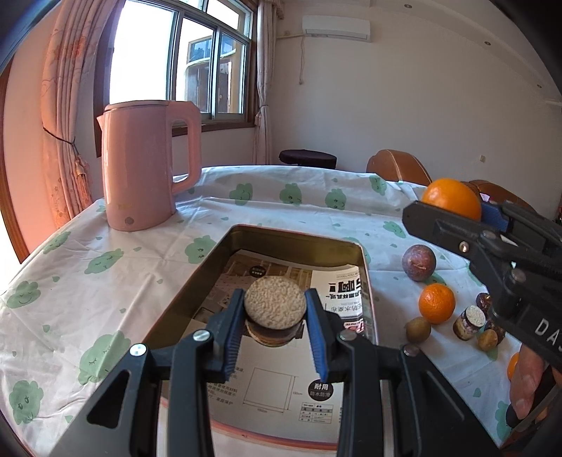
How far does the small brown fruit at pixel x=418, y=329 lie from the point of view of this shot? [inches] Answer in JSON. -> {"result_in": 6.0}
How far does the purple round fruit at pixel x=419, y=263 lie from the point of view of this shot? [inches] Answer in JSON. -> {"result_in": 8.7}
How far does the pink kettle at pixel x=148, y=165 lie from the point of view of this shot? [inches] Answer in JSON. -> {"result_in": 11.1}
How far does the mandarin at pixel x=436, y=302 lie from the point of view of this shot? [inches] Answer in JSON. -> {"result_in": 6.6}
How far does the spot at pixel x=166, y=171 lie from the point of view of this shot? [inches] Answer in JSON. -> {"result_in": 12.6}
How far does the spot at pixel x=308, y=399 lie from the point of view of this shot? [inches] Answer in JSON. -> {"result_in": 4.8}
